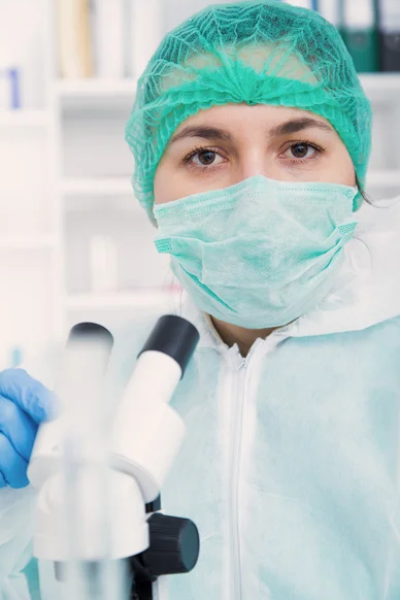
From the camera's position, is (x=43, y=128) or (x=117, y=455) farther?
(x=43, y=128)

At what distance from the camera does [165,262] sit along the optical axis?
2417 millimetres

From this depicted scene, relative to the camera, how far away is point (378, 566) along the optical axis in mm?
740

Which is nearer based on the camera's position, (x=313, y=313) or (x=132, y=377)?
(x=132, y=377)

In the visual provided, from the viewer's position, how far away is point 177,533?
44cm

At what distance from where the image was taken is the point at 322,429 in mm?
811

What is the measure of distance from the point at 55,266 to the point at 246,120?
1.52 m

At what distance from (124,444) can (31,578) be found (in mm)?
565

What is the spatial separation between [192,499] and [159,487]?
0.40 metres

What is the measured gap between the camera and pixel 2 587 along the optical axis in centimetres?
82

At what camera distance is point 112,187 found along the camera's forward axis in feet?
7.15

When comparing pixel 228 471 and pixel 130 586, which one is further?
pixel 228 471

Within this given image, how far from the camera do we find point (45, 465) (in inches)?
17.2

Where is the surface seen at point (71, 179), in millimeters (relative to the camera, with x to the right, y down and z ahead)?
(-457, -428, 2265)

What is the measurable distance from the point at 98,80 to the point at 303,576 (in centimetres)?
184

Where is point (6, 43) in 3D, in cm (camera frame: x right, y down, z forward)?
(-75, -100, 248)

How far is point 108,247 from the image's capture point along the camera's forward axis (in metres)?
2.25

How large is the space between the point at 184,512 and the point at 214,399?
151mm

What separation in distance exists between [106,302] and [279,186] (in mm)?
1443

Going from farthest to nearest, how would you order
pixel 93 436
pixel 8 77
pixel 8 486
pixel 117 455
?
1. pixel 8 77
2. pixel 8 486
3. pixel 117 455
4. pixel 93 436

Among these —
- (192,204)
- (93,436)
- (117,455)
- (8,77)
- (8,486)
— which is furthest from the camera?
(8,77)

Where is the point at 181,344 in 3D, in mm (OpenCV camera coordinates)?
(-14, 35, 505)

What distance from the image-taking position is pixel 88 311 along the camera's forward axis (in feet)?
7.50
